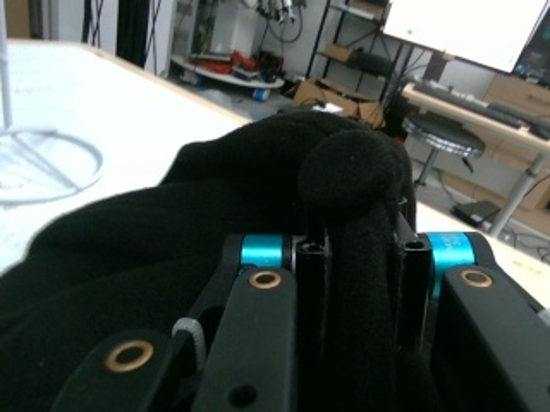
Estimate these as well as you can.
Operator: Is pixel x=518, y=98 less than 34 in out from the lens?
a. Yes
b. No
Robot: b
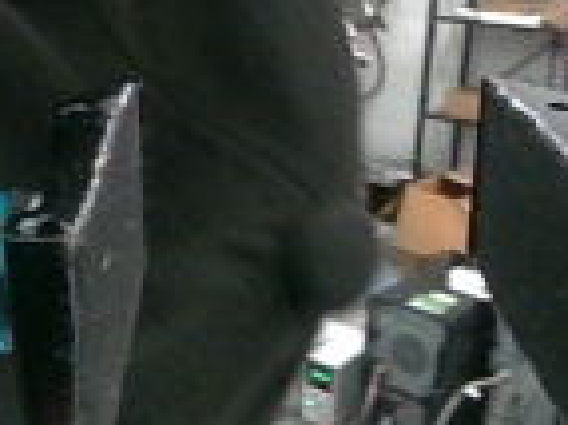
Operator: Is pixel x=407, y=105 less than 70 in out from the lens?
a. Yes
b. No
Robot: b
